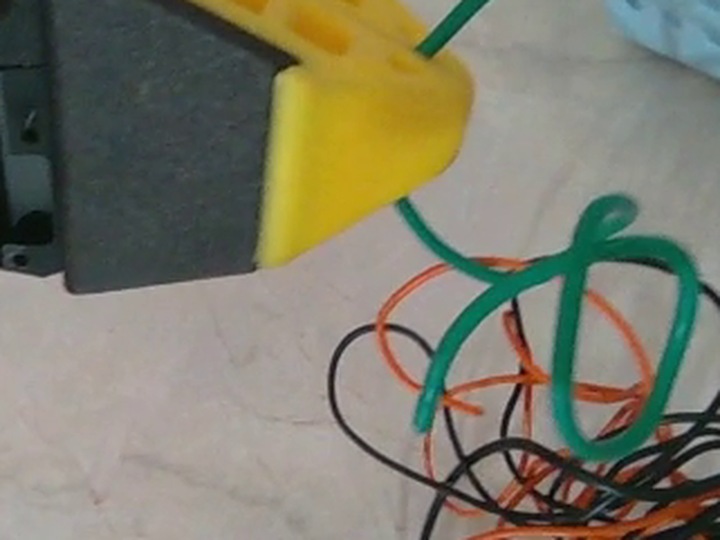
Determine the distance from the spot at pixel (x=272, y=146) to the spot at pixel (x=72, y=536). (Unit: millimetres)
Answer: 213 millimetres.
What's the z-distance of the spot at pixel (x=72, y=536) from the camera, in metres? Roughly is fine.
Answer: 0.29 metres.
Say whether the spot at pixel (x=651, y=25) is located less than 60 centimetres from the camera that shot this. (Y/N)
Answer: Y.
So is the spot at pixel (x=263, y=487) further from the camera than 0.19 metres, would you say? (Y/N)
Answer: Y.
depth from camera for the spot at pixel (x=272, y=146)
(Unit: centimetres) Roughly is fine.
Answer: 12 centimetres.
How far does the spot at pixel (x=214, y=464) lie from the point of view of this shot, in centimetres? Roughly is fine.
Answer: 28 centimetres.
